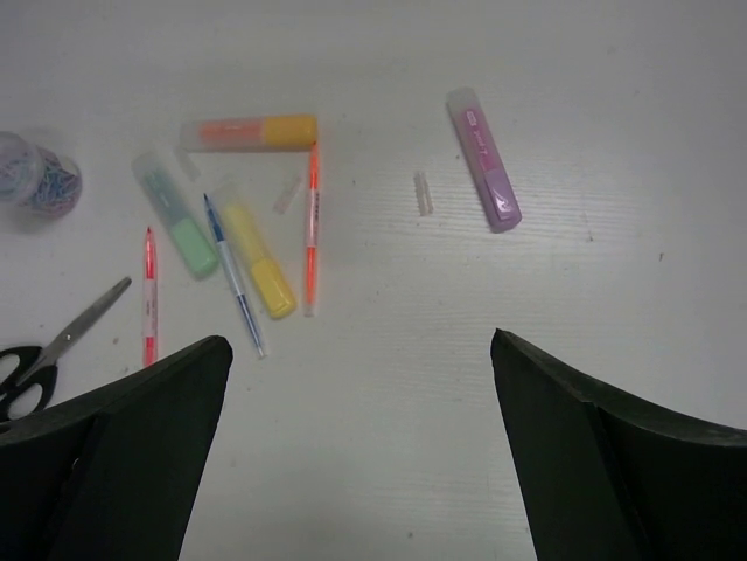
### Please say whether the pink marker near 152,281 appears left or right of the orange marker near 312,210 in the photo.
Left.

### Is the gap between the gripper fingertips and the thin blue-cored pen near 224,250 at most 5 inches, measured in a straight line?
No.

